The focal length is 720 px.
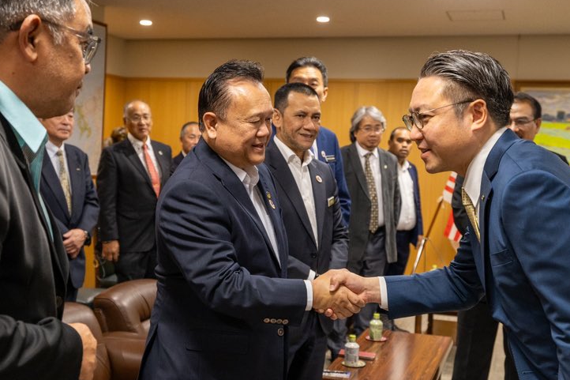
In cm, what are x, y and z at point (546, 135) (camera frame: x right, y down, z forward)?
(299, -62, 837)

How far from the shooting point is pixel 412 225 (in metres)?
6.10

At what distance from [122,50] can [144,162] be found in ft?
15.3

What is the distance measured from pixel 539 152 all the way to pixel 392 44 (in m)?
7.26

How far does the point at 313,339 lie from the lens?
268cm

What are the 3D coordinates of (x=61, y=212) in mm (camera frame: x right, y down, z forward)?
(-1226, 121, 3935)

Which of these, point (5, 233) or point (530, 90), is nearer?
point (5, 233)

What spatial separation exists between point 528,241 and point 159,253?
0.99m

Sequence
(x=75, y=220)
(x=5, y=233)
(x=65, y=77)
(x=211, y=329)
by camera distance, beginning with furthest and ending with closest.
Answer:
(x=75, y=220)
(x=211, y=329)
(x=65, y=77)
(x=5, y=233)

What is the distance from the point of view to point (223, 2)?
695cm

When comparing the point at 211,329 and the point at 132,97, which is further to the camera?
the point at 132,97

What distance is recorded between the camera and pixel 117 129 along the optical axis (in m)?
6.38

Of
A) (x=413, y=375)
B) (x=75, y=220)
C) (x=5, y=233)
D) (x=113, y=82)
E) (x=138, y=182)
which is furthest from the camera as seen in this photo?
(x=113, y=82)

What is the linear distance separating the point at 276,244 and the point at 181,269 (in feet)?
1.17

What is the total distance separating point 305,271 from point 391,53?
6.60 meters

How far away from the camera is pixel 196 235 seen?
1.91 metres

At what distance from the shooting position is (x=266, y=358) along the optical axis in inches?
79.5

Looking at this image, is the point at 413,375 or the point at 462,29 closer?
the point at 413,375

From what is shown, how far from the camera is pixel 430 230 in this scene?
789 cm

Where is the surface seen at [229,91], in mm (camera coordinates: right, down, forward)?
(-165, -291, 2136)

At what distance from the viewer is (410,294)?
2.26m

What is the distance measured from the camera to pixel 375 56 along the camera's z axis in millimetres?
8793

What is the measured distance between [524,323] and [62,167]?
3.01 metres
